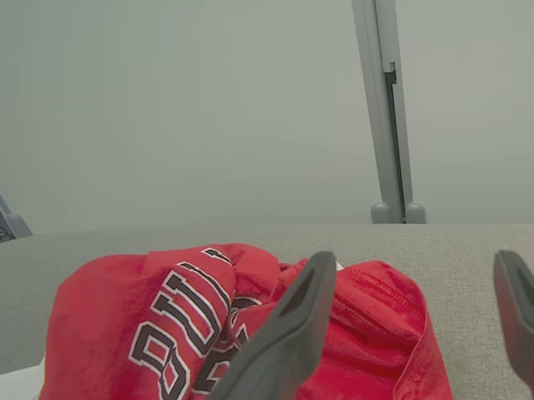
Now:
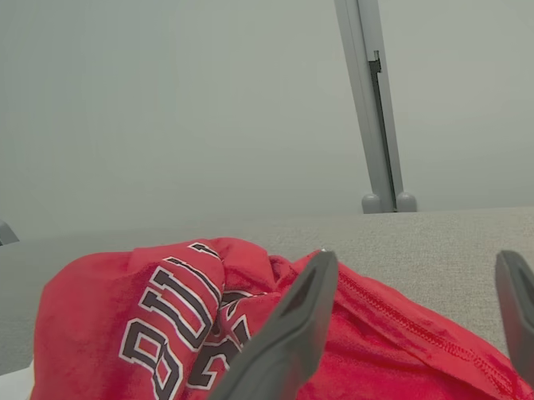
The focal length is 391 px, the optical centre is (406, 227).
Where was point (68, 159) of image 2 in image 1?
[84, 156]
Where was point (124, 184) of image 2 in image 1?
[138, 183]
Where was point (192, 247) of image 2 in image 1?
[205, 252]
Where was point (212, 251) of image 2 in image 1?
[225, 257]
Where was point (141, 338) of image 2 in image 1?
[150, 341]
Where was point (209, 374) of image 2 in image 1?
[213, 380]
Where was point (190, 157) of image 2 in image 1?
[204, 159]
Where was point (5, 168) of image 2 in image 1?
[23, 162]
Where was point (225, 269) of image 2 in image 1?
[236, 276]
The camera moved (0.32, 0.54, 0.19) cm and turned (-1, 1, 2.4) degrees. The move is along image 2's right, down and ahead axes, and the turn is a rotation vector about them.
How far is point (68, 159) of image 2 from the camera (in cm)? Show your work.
Same point in image 1: (84, 156)
Lens distortion: too large to triangulate
Estimated depth ≈ 84.0 cm
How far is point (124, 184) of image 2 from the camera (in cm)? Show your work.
Same point in image 1: (138, 183)
Lens distortion: small
Without the rotation = (138, 183) rotated by (1, -1, -2.4) degrees = (126, 187)
Shift in y = 187 − 184 = 3 px, too small to triangulate
Estimated depth ≈ 86.0 cm
